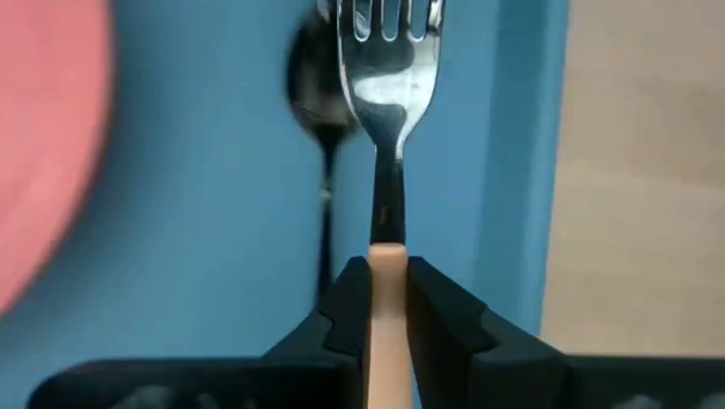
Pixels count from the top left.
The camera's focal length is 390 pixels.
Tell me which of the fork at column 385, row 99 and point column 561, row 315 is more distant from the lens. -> point column 561, row 315
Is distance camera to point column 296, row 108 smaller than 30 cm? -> yes
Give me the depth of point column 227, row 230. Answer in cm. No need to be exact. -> 16 cm
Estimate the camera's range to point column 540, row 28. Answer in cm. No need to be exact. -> 17 cm
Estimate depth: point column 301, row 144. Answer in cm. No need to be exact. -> 17 cm
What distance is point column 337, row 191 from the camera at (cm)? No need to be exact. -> 17 cm
